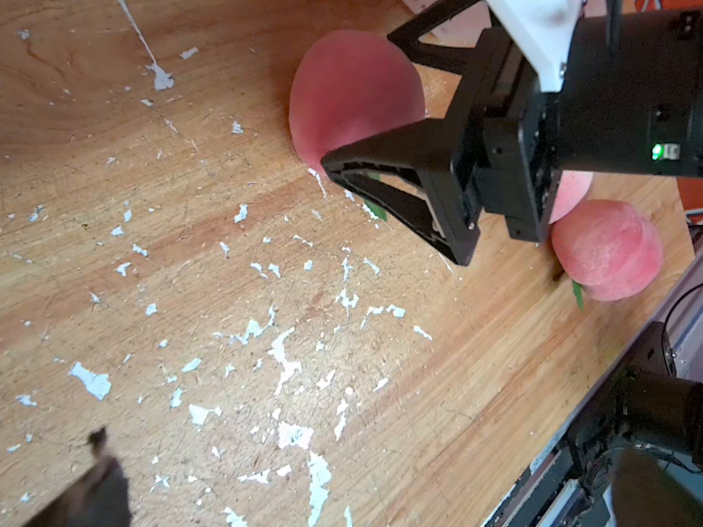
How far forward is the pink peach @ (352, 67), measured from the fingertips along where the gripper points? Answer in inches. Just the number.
7.0

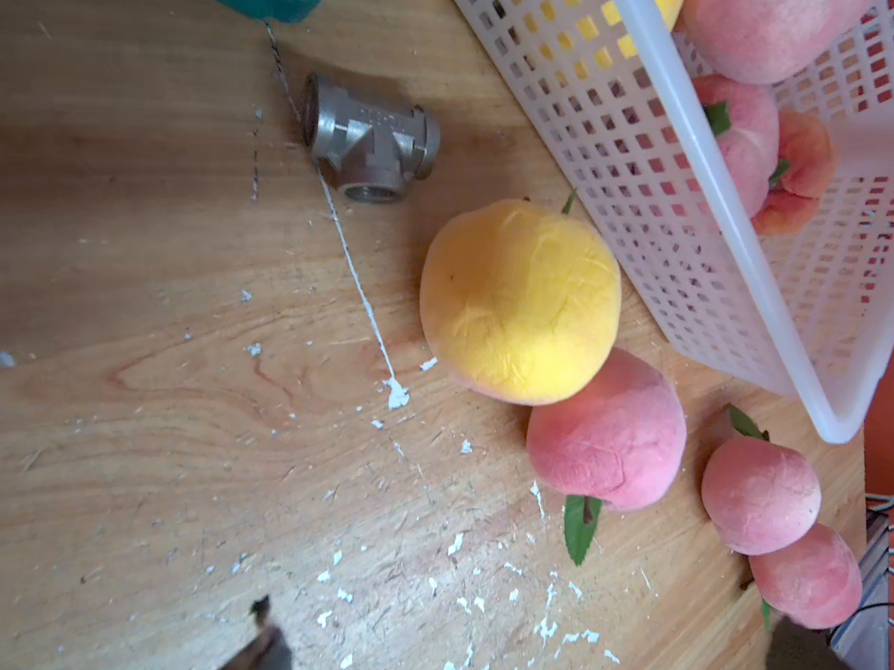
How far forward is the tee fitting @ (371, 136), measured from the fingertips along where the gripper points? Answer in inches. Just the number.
5.1

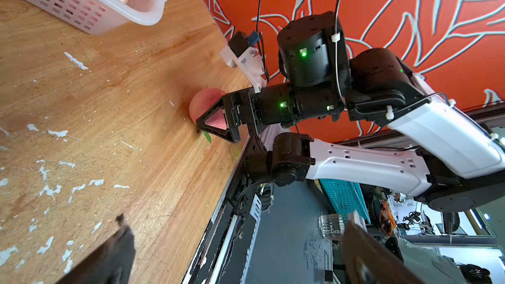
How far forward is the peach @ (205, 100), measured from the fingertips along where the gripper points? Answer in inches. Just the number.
10.2

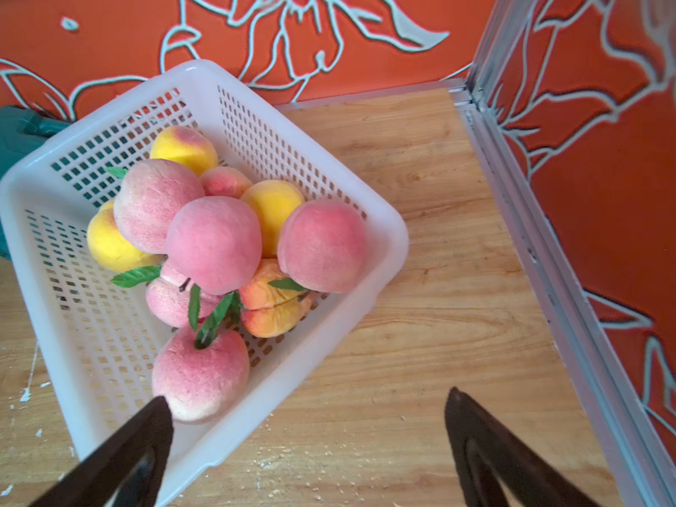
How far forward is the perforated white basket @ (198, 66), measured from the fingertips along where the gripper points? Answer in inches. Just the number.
13.3

